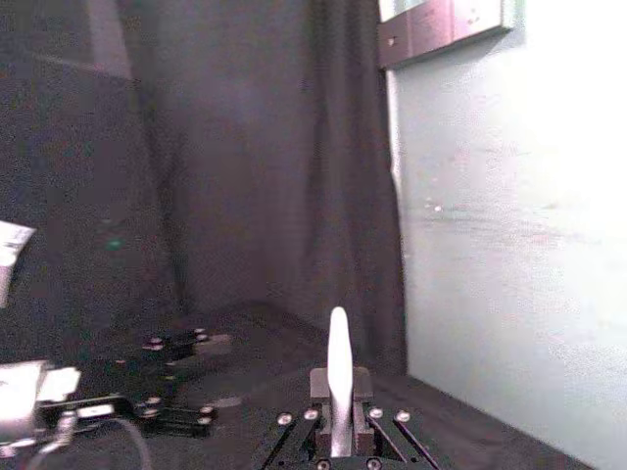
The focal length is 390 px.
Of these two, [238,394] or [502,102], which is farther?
[502,102]

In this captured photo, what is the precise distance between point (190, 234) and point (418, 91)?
0.522 m

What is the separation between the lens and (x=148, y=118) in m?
0.658

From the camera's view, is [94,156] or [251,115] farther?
[251,115]

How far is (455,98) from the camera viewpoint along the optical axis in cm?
70.2

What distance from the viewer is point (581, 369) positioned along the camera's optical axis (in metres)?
0.621

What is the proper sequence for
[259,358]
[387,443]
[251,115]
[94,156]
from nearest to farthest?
[387,443]
[259,358]
[94,156]
[251,115]

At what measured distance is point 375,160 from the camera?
0.795 meters

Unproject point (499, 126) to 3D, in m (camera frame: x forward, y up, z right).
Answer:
(0.649, 0.185, 0.315)

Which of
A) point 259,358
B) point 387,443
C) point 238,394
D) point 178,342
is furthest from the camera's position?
point 259,358

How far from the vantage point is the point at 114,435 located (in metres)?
0.416

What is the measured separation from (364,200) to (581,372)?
18.95 inches

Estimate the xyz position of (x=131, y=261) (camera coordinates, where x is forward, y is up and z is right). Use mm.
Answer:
(672, -46, -317)

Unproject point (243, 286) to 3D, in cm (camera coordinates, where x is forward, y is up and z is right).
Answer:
(77.1, -10.1, -13.9)

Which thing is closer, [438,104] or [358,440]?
[358,440]

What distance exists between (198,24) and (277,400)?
2.049ft

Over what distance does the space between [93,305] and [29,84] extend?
362 mm

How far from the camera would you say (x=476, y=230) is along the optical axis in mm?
722

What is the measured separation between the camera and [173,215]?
695mm

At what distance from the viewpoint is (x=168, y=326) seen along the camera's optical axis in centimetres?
69.3

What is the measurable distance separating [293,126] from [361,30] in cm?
22.8

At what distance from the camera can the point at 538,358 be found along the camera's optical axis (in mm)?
674

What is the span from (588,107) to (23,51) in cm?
82.9
